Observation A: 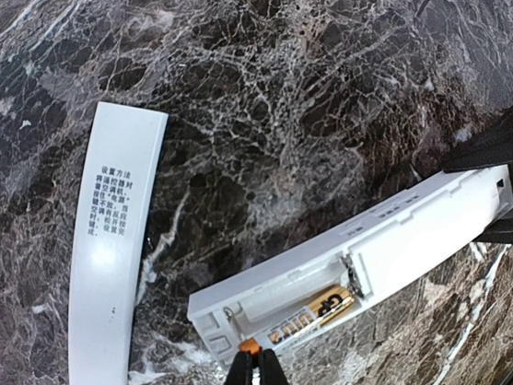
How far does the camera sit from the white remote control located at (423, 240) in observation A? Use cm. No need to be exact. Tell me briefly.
Estimated at 11 centimetres.
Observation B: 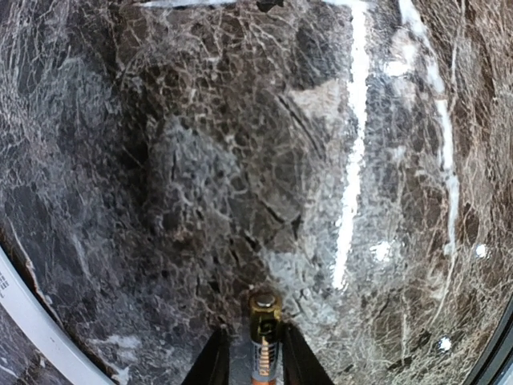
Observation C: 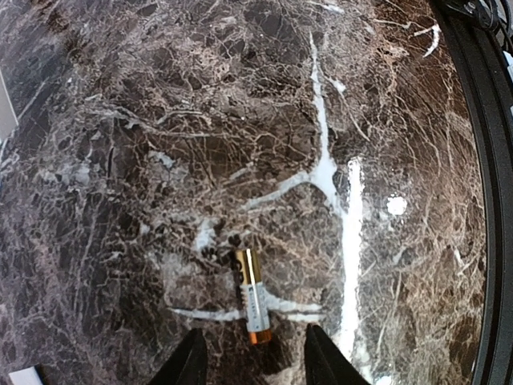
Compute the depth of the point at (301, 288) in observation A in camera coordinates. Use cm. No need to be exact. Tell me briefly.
10 centimetres.
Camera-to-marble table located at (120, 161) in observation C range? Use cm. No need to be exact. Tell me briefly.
14 centimetres.
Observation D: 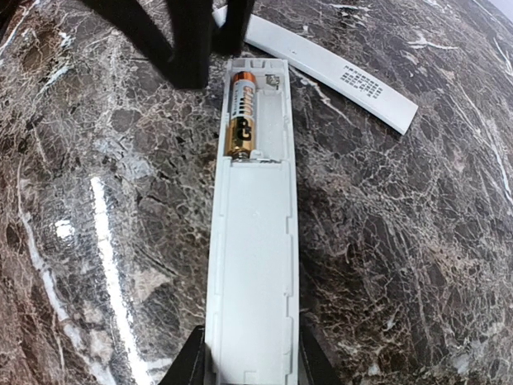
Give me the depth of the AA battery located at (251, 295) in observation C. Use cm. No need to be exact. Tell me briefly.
12 centimetres, roughly.
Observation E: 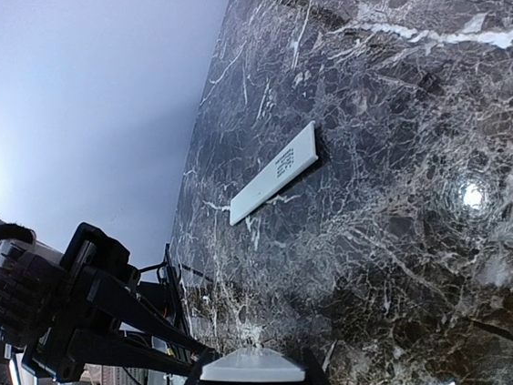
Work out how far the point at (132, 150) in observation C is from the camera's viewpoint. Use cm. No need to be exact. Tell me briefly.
14 centimetres.
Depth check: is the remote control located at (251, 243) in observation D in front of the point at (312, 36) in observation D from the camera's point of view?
yep
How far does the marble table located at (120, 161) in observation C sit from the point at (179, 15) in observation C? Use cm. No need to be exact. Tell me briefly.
Just about 12 centimetres.
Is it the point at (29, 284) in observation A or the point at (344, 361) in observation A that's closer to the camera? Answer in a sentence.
Pretty sure it's the point at (29, 284) in observation A.
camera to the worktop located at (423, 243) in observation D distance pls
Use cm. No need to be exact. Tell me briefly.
12 centimetres or so.
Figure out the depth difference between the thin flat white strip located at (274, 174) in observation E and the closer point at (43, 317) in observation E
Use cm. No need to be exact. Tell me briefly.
Looks like 13 centimetres.
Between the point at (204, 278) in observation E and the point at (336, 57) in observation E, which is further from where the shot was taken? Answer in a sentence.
The farther one is the point at (204, 278) in observation E.
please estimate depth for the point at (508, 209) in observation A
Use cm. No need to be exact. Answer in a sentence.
It's 11 centimetres away.
